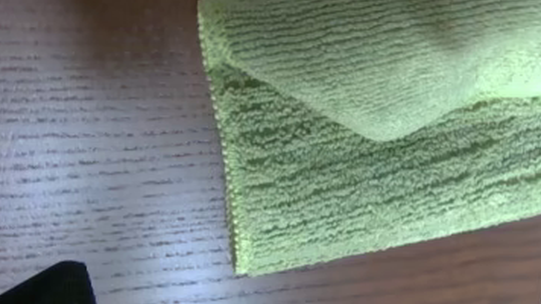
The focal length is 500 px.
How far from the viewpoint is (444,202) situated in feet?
0.590

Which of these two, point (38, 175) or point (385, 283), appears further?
point (385, 283)

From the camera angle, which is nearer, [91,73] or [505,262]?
[91,73]

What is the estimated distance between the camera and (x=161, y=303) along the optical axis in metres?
0.189

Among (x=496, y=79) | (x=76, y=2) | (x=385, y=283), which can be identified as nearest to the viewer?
(x=76, y=2)

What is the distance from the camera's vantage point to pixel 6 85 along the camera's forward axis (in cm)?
14.7

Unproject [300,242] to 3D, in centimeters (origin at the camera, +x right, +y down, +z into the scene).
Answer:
(1.0, 2.9, 16.5)

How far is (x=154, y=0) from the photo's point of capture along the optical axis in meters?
0.146

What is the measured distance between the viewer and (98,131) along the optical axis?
15.8cm

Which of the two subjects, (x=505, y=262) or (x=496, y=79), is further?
(x=505, y=262)

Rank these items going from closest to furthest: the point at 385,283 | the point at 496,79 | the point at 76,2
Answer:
the point at 76,2 → the point at 496,79 → the point at 385,283

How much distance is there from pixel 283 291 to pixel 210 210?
0.048m

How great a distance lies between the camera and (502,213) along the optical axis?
0.616 feet

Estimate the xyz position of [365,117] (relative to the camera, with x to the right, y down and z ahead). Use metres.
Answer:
(0.028, -0.010, 0.144)

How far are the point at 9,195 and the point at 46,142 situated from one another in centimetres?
2.1

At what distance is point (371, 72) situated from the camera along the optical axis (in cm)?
13.1

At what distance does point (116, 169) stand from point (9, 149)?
3.1 centimetres

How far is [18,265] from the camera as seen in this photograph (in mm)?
171

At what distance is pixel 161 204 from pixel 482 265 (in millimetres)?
143

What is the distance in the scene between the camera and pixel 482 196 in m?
0.183

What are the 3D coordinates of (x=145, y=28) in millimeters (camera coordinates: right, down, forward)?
(-37, -37, 149)

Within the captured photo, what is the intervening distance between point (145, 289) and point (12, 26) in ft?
0.324

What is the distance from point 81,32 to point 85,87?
0.054 feet
